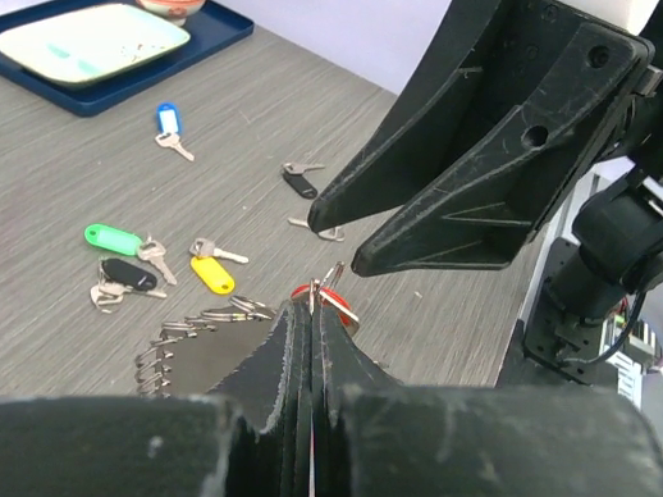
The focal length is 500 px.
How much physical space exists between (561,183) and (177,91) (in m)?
0.532

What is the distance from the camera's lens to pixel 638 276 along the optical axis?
1.426ft

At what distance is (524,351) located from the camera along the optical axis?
1.547 feet

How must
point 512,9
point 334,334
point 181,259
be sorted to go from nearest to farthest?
point 334,334 → point 512,9 → point 181,259

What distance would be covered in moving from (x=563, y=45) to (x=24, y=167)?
1.535 ft

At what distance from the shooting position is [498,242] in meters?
0.224

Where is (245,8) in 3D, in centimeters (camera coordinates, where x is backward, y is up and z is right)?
(-85.2, 40.8, -14.7)

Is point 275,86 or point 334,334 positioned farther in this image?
point 275,86

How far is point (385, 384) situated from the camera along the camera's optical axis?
0.085 metres

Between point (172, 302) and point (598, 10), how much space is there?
344 mm

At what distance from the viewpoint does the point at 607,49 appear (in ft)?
0.572

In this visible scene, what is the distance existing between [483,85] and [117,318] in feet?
1.024

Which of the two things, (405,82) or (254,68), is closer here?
(254,68)

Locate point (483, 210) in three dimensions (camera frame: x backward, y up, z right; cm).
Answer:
(-20.6, 1.5, 6.2)

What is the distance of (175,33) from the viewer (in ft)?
2.181

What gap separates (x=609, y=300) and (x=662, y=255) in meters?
0.075

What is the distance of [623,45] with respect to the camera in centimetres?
17.0

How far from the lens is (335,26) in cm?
79.0

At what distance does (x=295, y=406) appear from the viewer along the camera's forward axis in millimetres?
76

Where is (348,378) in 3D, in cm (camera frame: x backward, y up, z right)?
(-8.9, -2.3, 0.3)

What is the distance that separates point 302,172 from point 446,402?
544 millimetres

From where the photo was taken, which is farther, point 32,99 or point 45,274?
point 32,99

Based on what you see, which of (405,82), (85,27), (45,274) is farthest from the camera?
(405,82)
